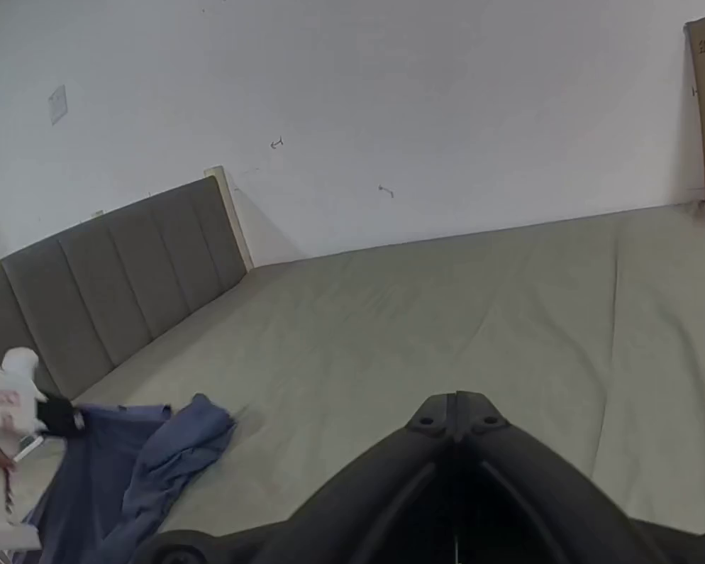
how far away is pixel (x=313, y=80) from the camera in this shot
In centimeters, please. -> 112.4cm
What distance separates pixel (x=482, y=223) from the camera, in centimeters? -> 110.2cm
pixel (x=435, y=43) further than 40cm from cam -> Yes
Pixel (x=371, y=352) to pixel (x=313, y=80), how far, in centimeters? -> 86.2cm
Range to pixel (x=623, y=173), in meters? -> 0.876m
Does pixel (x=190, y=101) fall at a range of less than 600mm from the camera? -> No
